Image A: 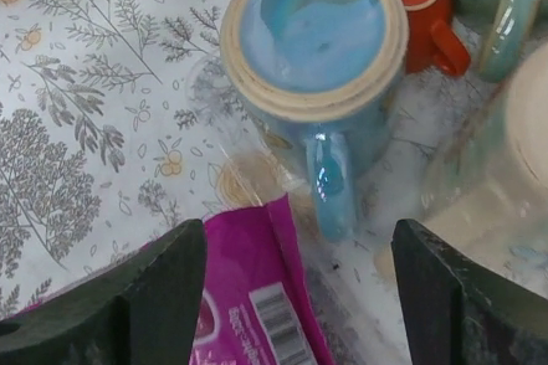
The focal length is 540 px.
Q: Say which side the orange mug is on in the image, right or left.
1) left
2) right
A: 2)
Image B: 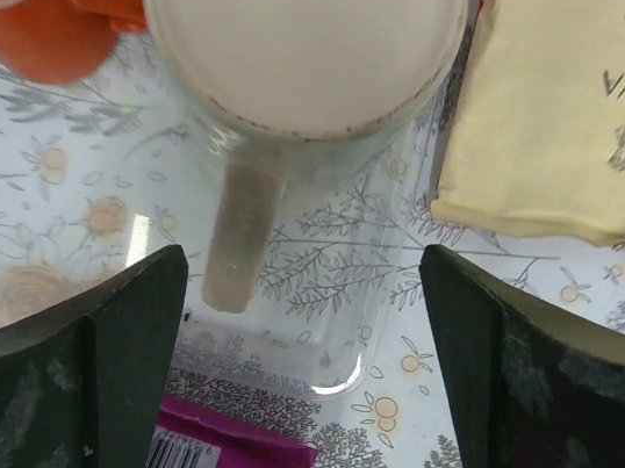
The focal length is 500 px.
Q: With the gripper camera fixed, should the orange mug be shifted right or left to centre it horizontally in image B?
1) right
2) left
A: 1)
